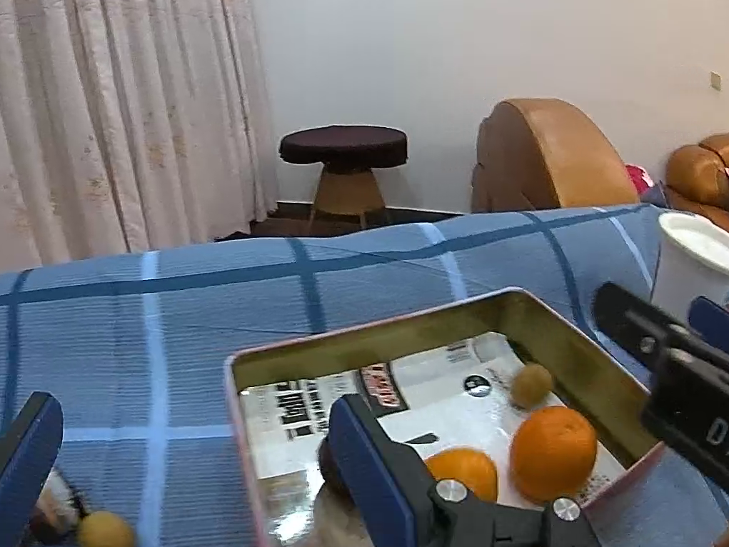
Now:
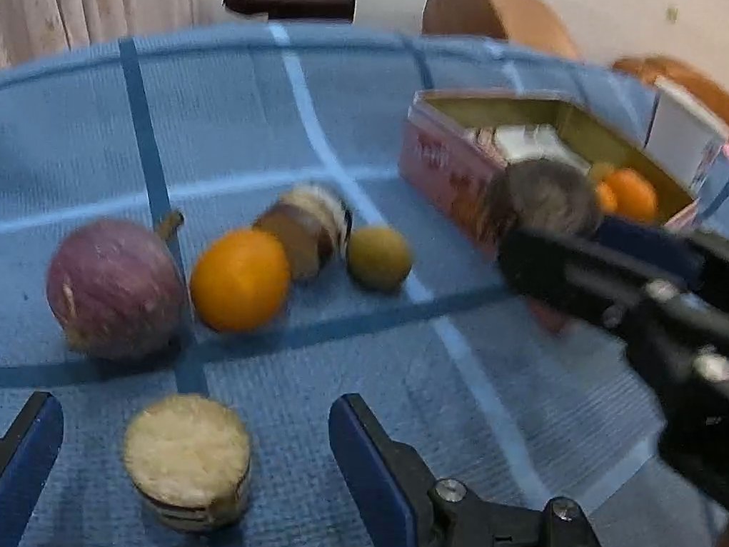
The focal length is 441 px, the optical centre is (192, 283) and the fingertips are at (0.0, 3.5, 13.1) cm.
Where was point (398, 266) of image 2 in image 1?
out of view
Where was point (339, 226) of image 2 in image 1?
[63, 512]
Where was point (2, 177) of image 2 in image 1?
out of view
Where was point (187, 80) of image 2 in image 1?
[57, 322]
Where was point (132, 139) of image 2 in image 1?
[3, 380]
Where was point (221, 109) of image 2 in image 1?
[79, 355]
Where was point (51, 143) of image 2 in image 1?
out of view
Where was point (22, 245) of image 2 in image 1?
out of view
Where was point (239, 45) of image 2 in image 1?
[108, 282]
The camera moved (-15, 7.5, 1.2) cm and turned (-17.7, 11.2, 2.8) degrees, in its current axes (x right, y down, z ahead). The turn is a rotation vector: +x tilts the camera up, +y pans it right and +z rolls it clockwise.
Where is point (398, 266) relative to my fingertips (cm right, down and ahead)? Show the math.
Same point in image 1: out of view, so can't triangulate
Estimated depth ≈ 16.8 cm
Right of the camera ≈ 8.5 cm
Down from the camera ≈ -0.7 cm
From the fingertips = (right, down, depth) - fingertips = (8.5, -0.7, 16.8) - (0.0, 3.5, 13.1) = (8.5, -4.2, 3.7) cm
Would closing now pinch that exact spot? no
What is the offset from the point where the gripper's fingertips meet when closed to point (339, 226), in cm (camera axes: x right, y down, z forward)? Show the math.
Same point in image 1: (63, 512)
Lens distortion: significant, but it mostly cancels in the depth
Corrected for the turn = (63, 512) rotated by (17.7, -11.2, -2.8) degrees = (-10, 376)
Parallax in x = -10 - 339 = -349 px
Pixels from centre = -10 - 192 = -202 px
Depth = (focal length * move right - pixels from centre * move ahead) / parallax = (441 * (-15) - (-202) * 1.2) / (-349) = (-6615 - (-242.4)) / (-349) = -6372.6 / (-349) = 18.3 cm
Right of the camera ≈ 6.4 cm
Down from the camera ≈ -2.5 cm
From the fingertips = (right, down, depth) - fingertips = (6.4, -2.5, 18.3) - (0.0, 3.5, 13.1) = (6.4, -6.0, 5.2) cm
Would closing now pinch that exact spot? no
